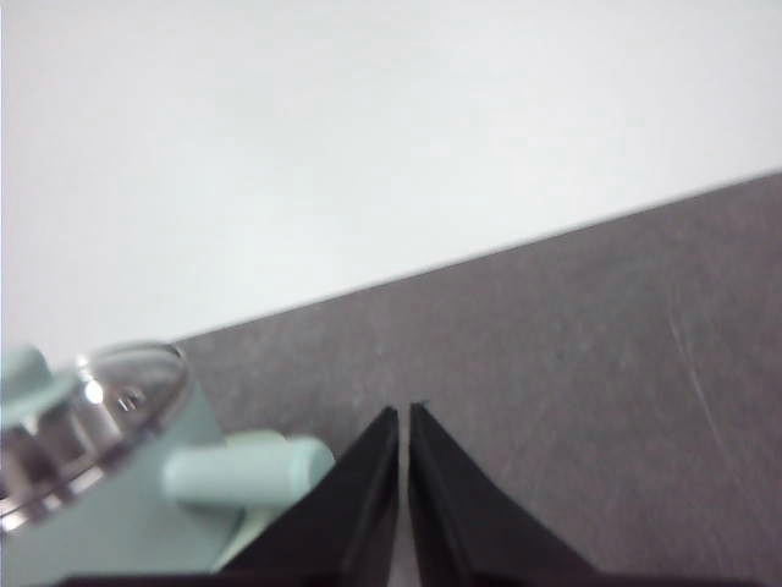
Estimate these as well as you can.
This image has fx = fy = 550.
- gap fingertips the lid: 9.0 in
